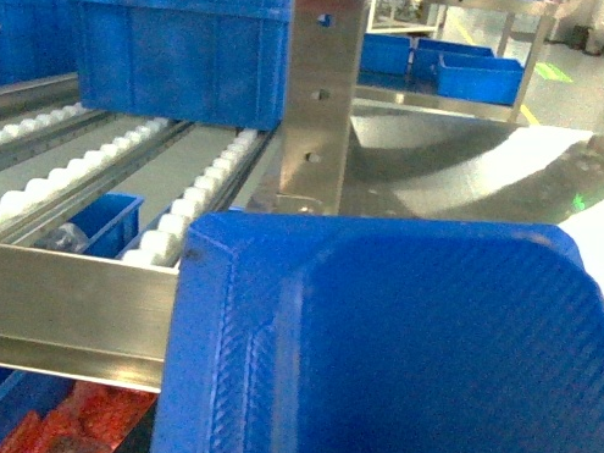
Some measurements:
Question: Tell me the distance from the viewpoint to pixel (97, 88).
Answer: Its depth is about 29.5 inches.

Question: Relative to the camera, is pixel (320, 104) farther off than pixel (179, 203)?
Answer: No

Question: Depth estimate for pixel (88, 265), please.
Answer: Close to 11.6 inches.

